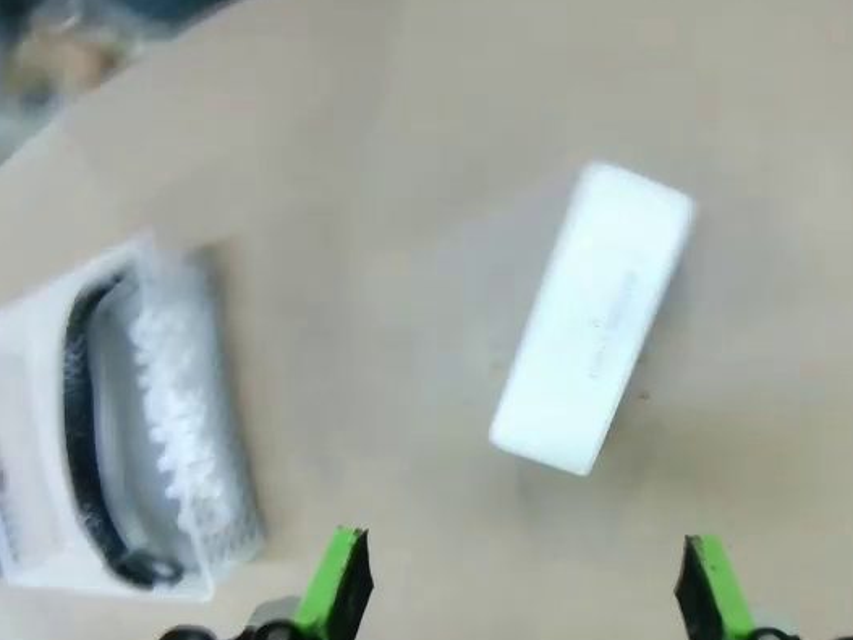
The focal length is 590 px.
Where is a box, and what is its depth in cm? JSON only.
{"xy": [593, 337], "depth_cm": 23.7}
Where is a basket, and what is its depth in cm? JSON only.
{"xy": [198, 436], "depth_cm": 32.6}
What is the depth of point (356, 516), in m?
0.35
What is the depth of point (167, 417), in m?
0.31
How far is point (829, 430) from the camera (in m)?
0.28
